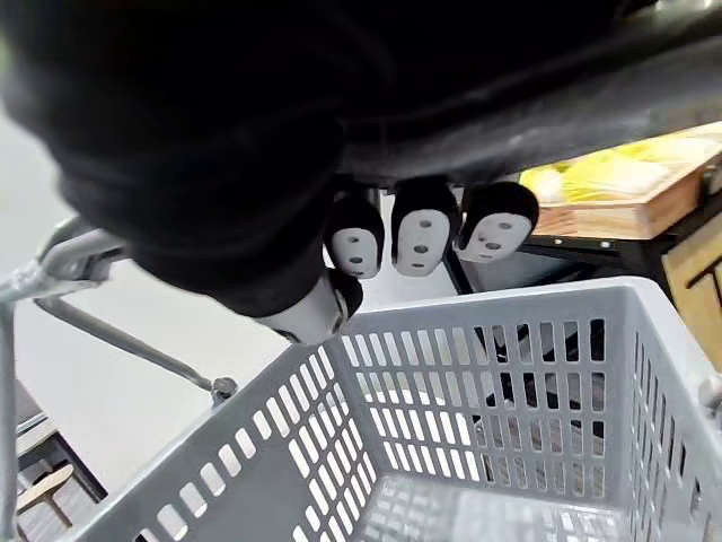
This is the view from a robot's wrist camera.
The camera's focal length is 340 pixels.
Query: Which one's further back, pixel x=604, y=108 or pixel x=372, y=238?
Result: pixel x=372, y=238
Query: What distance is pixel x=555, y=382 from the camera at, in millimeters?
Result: 258
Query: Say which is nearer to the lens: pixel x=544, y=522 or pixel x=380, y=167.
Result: pixel x=380, y=167
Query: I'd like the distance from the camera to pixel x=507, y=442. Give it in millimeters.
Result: 279
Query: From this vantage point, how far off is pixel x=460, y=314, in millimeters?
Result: 259
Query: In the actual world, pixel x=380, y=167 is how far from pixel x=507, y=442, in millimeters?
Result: 282
